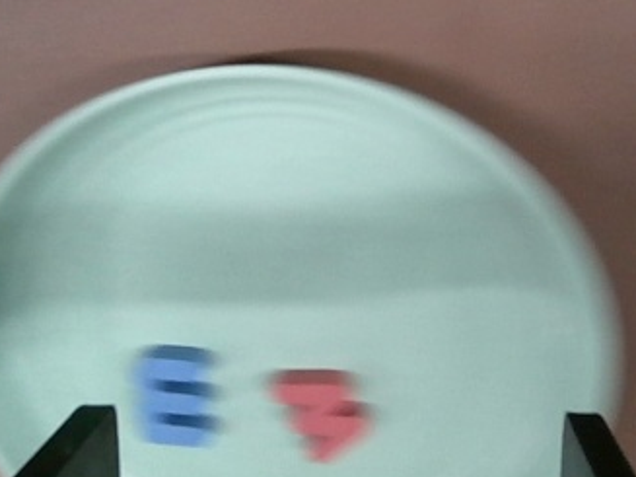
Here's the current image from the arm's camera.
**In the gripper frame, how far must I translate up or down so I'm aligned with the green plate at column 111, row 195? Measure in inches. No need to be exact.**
Up by 2 in.

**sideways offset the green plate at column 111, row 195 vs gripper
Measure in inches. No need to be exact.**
Left by 3 in.

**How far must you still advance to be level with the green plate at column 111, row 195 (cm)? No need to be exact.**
Roughly 7 cm.

